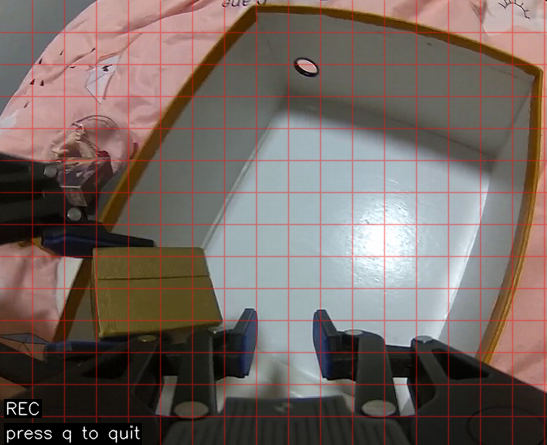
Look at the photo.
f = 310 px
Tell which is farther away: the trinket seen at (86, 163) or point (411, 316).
The trinket seen at (86, 163).
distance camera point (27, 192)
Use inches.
4.9 inches.
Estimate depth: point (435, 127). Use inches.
10.4 inches.
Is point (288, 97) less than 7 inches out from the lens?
No.
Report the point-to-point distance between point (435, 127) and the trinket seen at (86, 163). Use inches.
13.6 inches.
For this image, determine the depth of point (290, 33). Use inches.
9.7 inches.
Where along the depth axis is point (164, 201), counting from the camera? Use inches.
9.4 inches.
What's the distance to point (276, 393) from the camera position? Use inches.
9.1 inches.
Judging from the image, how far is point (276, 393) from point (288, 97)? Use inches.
11.5 inches.
